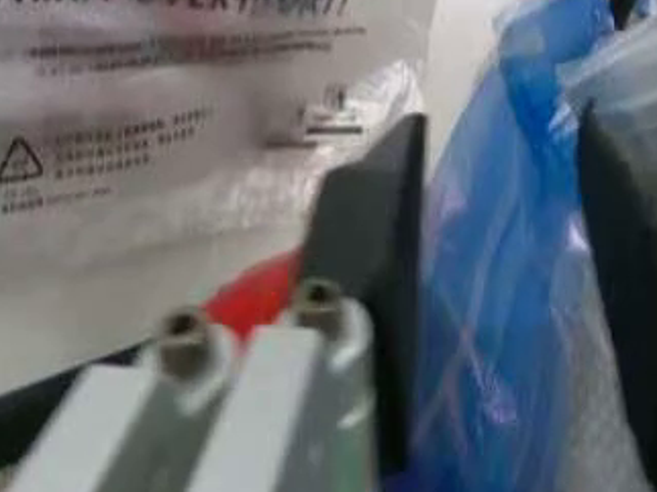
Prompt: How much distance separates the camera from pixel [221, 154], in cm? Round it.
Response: 40 centimeters.

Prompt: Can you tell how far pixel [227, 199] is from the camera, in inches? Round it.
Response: 17 inches.

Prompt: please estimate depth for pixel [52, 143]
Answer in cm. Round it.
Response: 33 centimeters.

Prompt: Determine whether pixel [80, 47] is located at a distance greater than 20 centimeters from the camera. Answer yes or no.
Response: Yes.

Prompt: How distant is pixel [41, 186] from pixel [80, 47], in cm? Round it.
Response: 5 centimeters.

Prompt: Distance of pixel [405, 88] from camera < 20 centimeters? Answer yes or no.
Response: No.

